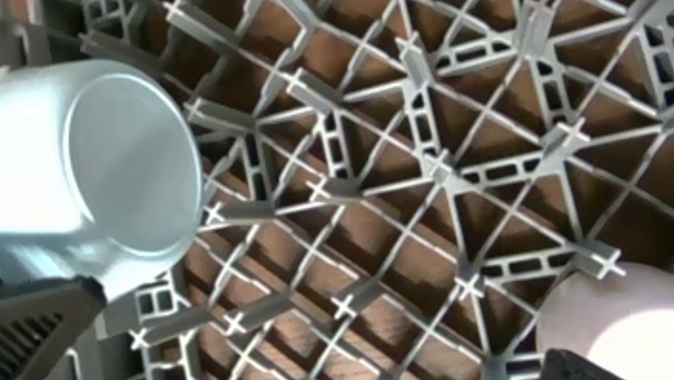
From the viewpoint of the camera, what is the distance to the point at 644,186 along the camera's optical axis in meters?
0.332

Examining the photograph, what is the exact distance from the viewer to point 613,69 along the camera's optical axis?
1.099ft

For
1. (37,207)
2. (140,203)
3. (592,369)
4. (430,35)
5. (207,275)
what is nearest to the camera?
(592,369)

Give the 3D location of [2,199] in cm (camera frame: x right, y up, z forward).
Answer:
(-12.0, -0.4, 20.7)

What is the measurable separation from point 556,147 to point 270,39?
0.176m

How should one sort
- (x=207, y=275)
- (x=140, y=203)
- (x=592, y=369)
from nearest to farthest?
(x=592, y=369), (x=140, y=203), (x=207, y=275)

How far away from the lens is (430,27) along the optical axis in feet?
1.173

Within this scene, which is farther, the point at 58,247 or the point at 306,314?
the point at 306,314

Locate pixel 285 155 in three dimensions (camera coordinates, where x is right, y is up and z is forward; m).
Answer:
(-0.031, 0.020, 0.358)

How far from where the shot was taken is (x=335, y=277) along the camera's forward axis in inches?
14.50

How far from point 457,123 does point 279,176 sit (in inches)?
4.14

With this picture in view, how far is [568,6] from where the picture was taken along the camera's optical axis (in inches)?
13.38

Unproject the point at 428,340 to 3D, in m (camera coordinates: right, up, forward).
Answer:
(0.048, -0.083, 0.355)

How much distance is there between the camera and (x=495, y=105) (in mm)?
349

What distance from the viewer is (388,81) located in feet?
1.185

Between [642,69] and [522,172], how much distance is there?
0.074m

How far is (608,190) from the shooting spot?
0.335m

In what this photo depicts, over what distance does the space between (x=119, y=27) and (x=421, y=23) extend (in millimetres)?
198

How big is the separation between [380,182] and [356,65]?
0.068 meters

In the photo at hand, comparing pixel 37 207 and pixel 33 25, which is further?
pixel 33 25

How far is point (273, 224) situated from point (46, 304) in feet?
0.617

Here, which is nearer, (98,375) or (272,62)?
(98,375)

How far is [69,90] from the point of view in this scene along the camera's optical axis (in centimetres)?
21.2
